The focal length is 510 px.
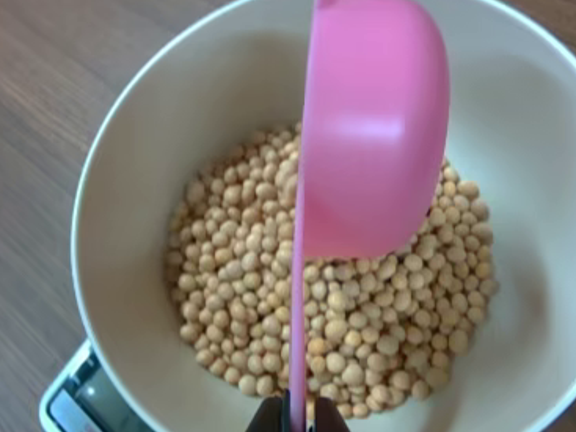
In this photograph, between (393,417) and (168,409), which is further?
(393,417)

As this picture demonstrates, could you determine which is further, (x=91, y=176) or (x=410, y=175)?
(x=91, y=176)

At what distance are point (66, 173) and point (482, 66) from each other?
235mm

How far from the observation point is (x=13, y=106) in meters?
0.33

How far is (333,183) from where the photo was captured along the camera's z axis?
4.06 inches

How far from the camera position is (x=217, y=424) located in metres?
0.15

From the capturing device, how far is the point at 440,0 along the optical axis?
0.17m

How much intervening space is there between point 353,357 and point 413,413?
1.09 inches

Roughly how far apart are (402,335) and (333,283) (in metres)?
0.03

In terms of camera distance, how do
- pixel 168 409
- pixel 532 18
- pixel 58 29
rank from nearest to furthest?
pixel 168 409 < pixel 532 18 < pixel 58 29

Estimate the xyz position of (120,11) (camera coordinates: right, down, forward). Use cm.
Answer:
(-11.2, -13.6, 34.7)

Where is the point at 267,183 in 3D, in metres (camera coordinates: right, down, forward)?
(-0.008, -0.013, 0.205)

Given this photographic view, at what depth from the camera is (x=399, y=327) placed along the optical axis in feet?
0.60

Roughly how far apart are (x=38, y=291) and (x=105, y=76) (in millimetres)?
140

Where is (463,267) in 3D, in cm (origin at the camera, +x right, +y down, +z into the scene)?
(6.7, 2.0, 19.2)

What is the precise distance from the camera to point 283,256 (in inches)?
7.32

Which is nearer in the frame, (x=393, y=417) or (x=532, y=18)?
(x=393, y=417)

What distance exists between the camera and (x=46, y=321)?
0.27m

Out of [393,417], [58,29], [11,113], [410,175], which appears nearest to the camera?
[410,175]

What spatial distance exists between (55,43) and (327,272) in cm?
27.0

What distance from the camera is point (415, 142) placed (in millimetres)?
99

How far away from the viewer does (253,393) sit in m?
0.18

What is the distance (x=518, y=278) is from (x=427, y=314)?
35mm
